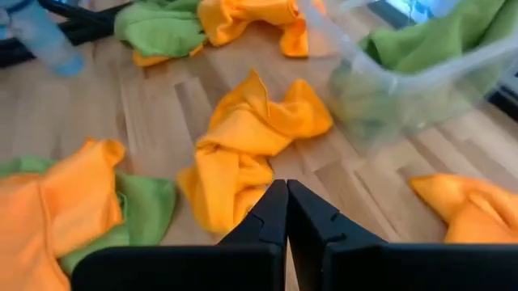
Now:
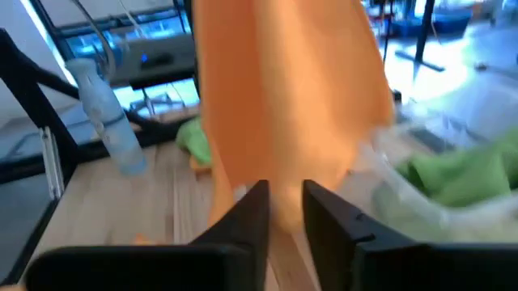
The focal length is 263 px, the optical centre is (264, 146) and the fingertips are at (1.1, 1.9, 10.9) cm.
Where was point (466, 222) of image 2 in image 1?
[415, 84]
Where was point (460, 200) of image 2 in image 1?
[414, 68]
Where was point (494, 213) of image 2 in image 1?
[443, 74]
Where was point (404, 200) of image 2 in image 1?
[356, 70]
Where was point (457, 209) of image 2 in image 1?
[408, 75]
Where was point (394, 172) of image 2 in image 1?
[351, 45]
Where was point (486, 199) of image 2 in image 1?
[439, 62]
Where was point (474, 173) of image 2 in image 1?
[431, 39]
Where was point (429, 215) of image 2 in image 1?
[380, 82]
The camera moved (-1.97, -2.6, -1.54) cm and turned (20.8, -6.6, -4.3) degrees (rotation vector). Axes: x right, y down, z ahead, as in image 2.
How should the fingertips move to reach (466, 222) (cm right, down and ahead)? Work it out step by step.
Match in image 1: (415, 84)
Lens distortion: small
Without the rotation = (415, 84) rotated by (-20.8, 6.6, 4.3) degrees = (457, 193)
Disparity in y = 193 − 222 = -29 px
Pixels from centre = 193 − 146 = 47 px
Depth = (focal length × move down − pixels from centre × move ahead) ÷ disparity = (263 × (-2.6) − 47 × (-1.54)) ÷ (-29) = (-683.8 − (-72.38)) ÷ (-29) = -611.42 ÷ (-29) = 21.1 cm
Right of the camera ≈ 16.4 cm
Down from the camera ≈ 6.2 cm
From the fingertips = (right, down, depth) − fingertips = (16.4, 6.2, 21.1) − (1.1, 1.9, 10.9) = (15.3, 4.3, 10.2) cm
Would the fingertips close on that exact spot? no
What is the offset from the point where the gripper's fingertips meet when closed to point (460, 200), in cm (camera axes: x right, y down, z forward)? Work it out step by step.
Match in image 1: (414, 68)
Lens distortion: small
Without the rotation = (414, 68) rotated by (-20.8, 6.6, 4.3) degrees = (453, 177)
Disparity in y = 177 − 200 = -23 px
Pixels from centre = 177 − 146 = 31 px
Depth = (focal length × move down − pixels from centre × move ahead) ÷ disparity = (263 × (-2.6) − 31 × (-1.54)) ÷ (-23) = (-683.8 − (-47.74)) ÷ (-23) = -636.06 ÷ (-23) = 27.7 cm
Right of the camera ≈ 20.9 cm
Down from the camera ≈ 5.7 cm
From the fingertips = (right, down, depth) − fingertips = (20.9, 5.7, 27.7) − (1.1, 1.9, 10.9) = (19.8, 3.8, 16.8) cm
Would the fingertips close on that exact spot? no
